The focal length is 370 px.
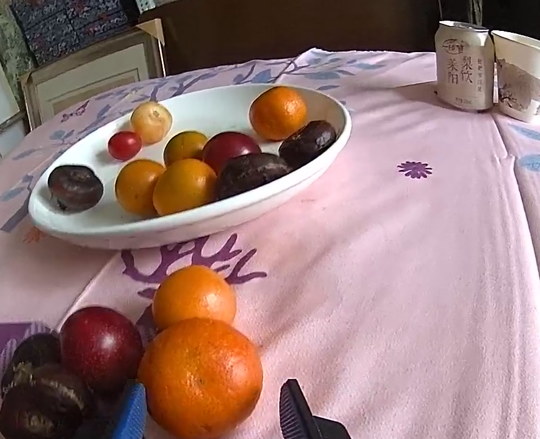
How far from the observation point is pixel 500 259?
0.18 metres

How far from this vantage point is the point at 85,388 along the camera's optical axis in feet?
0.39

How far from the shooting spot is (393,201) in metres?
0.23

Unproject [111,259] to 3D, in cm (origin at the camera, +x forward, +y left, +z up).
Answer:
(22.4, 10.1, -2.3)

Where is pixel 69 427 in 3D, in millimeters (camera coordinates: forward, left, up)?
(107, 73, -75)

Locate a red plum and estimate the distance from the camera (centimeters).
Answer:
(101, 348), 13.2 centimeters

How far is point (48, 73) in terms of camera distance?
1.19 meters

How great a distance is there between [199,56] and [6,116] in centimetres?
83.9

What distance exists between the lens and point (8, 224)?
0.30 meters

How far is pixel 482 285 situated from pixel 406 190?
0.295 feet

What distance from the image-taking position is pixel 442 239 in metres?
0.20

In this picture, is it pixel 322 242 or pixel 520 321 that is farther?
pixel 322 242

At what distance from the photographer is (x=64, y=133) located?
0.50m

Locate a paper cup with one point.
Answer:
(521, 74)

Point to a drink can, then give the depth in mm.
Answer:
[462,64], 317 mm

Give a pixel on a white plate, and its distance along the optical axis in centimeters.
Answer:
[103,237], 18.6 centimeters

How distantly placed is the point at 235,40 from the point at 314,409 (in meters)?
1.17

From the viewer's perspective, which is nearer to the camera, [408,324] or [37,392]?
[37,392]

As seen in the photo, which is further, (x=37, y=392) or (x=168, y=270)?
(x=168, y=270)

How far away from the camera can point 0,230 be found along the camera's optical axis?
297 millimetres

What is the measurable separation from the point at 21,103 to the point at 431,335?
167.7 cm
